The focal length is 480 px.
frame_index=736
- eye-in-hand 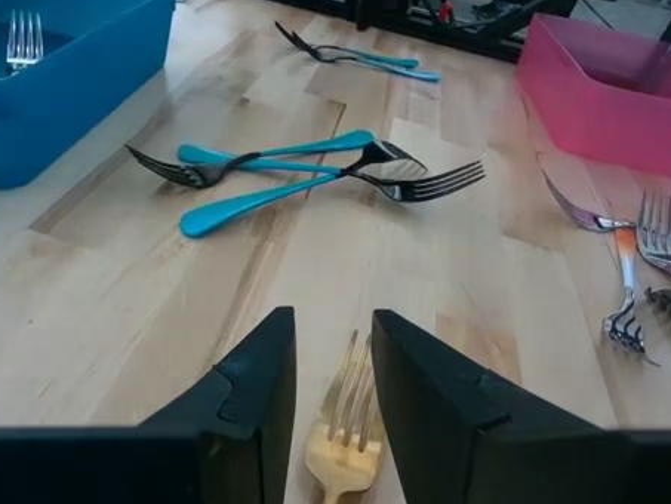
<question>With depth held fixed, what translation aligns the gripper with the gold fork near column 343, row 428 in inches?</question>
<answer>Right 0.4 inches, down 3.2 inches.</answer>
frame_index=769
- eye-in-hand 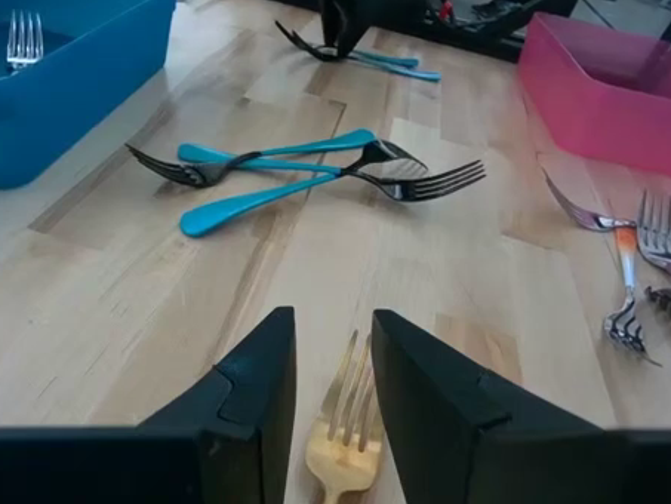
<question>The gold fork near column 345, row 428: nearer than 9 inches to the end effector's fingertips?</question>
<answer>Yes.</answer>
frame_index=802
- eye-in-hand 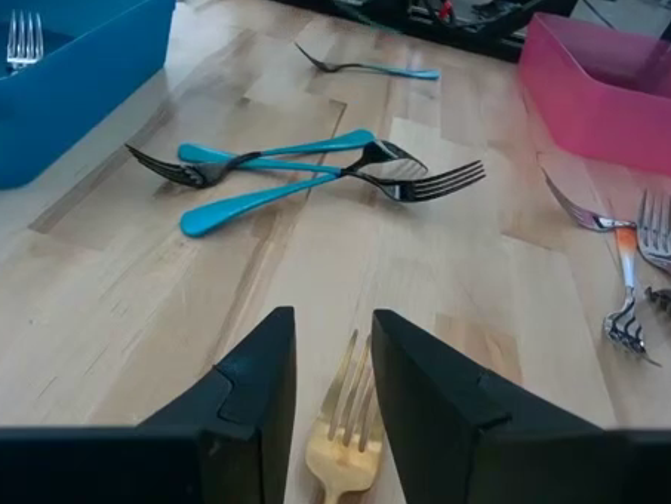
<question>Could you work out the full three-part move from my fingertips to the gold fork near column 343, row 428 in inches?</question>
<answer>Right 0.4 inches, down 3.2 inches, forward 2.4 inches.</answer>
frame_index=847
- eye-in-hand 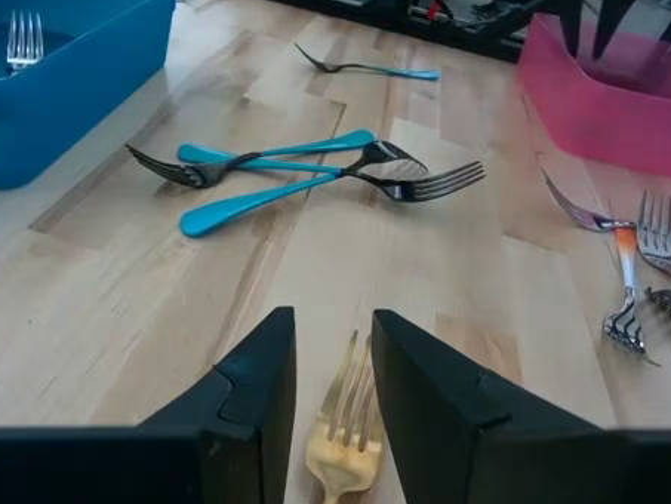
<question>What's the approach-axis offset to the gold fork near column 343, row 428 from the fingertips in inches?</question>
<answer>Roughly 2.4 inches.</answer>
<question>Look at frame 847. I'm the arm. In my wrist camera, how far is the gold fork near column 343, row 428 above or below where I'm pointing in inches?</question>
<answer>Down 3.1 inches.</answer>
